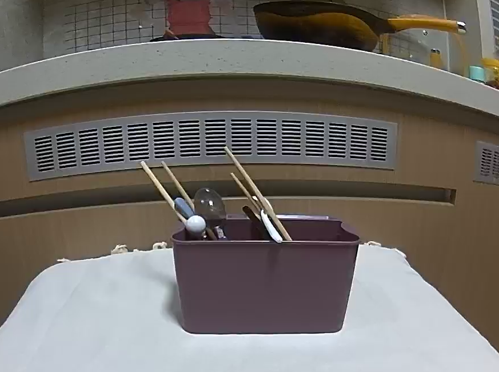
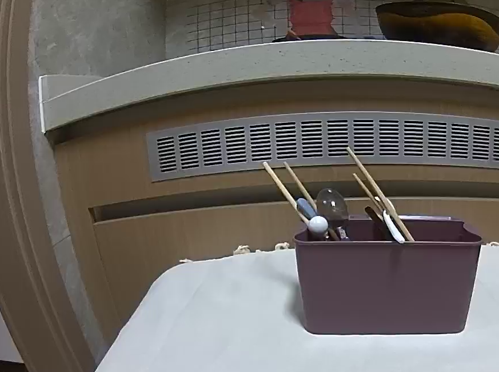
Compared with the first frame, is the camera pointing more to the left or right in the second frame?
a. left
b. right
a
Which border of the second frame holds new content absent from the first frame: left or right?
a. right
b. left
b
